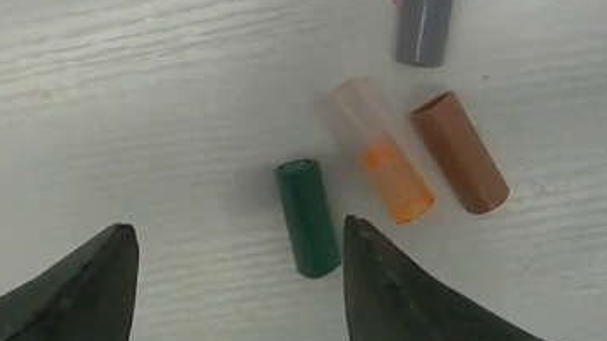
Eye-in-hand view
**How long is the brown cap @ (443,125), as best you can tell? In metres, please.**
0.031

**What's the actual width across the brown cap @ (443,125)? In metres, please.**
0.012

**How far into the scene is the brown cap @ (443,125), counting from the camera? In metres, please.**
0.166

